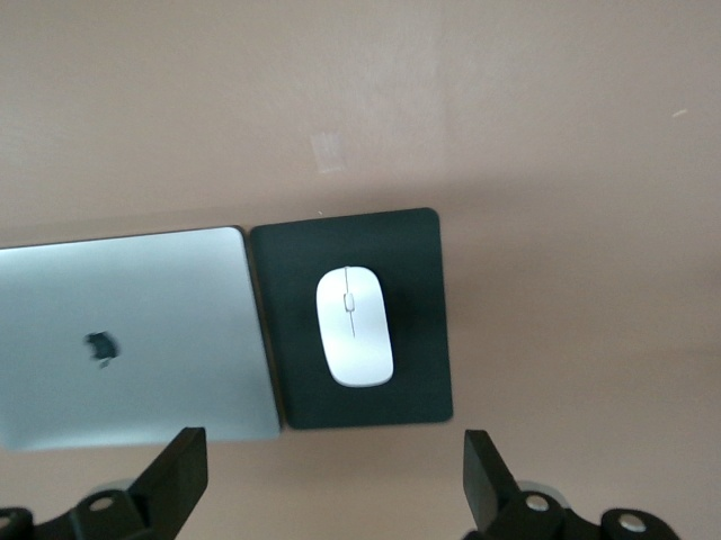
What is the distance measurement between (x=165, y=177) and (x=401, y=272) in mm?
215

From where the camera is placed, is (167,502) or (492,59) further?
(492,59)

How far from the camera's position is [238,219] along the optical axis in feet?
1.219

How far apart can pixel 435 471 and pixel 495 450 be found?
0.338 meters

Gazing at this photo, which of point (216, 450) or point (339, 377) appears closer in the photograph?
point (339, 377)

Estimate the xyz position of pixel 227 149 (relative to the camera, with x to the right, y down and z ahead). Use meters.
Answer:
(-0.112, -0.103, 0.355)

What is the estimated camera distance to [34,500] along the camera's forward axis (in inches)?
19.06

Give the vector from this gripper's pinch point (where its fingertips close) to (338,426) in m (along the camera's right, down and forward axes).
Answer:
(-0.015, 0.087, 0.262)

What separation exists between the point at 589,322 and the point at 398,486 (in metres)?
0.247

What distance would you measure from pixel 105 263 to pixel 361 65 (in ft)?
0.899

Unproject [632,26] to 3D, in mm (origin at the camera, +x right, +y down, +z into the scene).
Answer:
(191, -177, 308)

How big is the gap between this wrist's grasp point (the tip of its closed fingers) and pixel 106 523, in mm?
82

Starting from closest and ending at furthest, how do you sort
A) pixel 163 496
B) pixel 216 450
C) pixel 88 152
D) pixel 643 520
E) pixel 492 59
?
pixel 643 520, pixel 163 496, pixel 492 59, pixel 88 152, pixel 216 450

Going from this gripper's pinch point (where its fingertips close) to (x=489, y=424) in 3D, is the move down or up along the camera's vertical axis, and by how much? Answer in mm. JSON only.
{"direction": "down", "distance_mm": 80}

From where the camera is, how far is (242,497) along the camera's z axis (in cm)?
46.2

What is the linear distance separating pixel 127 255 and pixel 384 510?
355 mm

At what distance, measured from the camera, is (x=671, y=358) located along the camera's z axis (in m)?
0.381

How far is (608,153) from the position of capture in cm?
33.5

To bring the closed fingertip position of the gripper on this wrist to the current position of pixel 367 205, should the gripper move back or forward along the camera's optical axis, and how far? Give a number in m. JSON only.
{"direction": "forward", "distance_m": 0.196}

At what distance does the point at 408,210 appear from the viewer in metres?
0.358

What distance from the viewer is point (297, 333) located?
400 mm

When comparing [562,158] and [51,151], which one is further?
[51,151]

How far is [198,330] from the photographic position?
392mm

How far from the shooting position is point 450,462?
430mm

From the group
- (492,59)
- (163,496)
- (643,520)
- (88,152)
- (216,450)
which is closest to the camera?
(643,520)

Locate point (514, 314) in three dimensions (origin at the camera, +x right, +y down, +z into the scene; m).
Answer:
(0.131, 0.034, 0.380)

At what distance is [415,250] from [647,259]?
0.626 feet
